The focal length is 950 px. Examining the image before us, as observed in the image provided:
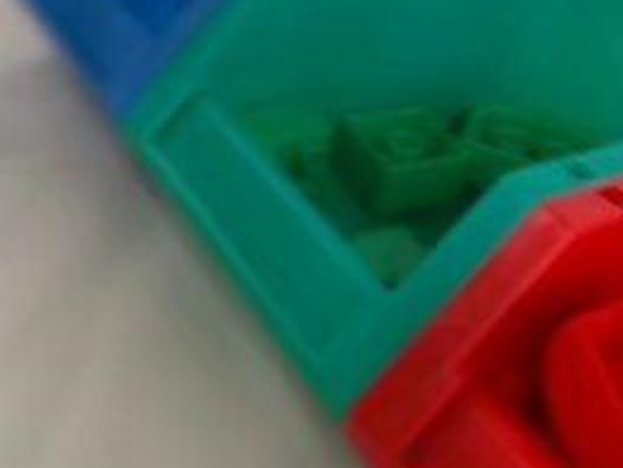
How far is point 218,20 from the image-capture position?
26.5 centimetres

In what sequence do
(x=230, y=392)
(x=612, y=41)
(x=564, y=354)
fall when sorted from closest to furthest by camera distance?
(x=564, y=354)
(x=230, y=392)
(x=612, y=41)

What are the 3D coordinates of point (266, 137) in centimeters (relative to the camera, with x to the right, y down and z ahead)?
(-1.4, -2.9, 27.8)

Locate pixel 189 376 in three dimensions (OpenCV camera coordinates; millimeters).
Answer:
(-31, 35, 243)

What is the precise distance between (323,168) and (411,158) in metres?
0.030

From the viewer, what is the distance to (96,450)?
0.222 meters

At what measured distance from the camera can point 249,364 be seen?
249 mm

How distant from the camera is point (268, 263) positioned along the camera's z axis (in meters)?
0.236

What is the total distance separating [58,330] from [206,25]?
95 millimetres

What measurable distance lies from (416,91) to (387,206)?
0.172ft

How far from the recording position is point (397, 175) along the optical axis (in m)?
0.291

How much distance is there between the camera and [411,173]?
293 mm

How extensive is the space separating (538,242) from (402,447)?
0.050 meters

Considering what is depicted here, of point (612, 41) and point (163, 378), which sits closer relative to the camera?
point (163, 378)

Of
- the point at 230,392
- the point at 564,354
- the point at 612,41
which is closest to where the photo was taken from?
the point at 564,354

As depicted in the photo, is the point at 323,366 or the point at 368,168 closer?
the point at 323,366

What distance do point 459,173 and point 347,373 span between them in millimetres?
112

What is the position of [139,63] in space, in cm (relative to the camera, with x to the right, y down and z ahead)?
(-5.1, -5.1, 27.7)

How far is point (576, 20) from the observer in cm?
32.9

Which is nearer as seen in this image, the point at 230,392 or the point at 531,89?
the point at 230,392

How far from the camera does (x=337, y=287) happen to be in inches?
8.74

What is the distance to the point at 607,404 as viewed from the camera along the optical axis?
0.597 ft

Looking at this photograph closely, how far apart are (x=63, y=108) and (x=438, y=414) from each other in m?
0.190
